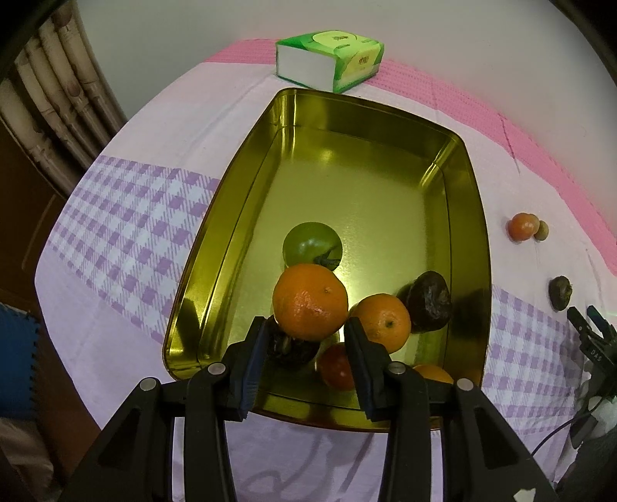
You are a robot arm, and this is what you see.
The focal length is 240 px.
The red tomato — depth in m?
The depth is 0.121 metres.

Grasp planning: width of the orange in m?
Something like 0.038 metres.

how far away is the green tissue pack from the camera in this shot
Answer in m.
The depth is 0.199 metres.

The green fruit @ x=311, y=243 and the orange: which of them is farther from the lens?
The green fruit is the farther one.

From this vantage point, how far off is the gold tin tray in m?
Approximately 0.151 metres.

